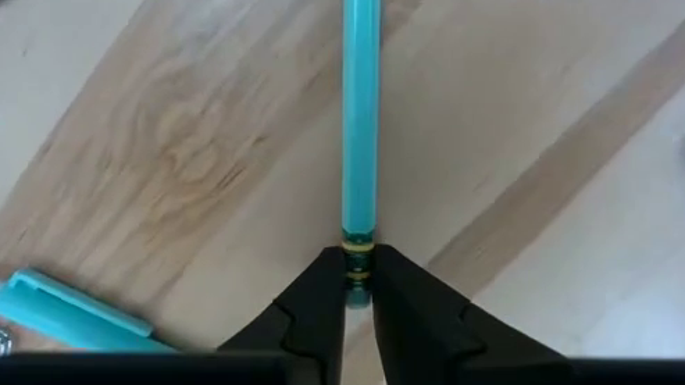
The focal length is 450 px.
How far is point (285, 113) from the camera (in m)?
0.104
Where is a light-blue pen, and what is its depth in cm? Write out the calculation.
Pixel: (31, 299)
Edges: (63, 342), (84, 295)
Span in pixels = sqrt((84 - 63)**2 + (342 - 295)**2) = 51 px
Physical span ~ 1.3 cm
Depth = focal length * physical span / span in pixels = 450 * 1.3 / 51 = 11.5 cm
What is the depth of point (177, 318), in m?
0.119
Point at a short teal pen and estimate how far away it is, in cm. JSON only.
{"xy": [361, 68], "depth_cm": 9.7}
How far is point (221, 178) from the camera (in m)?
0.108
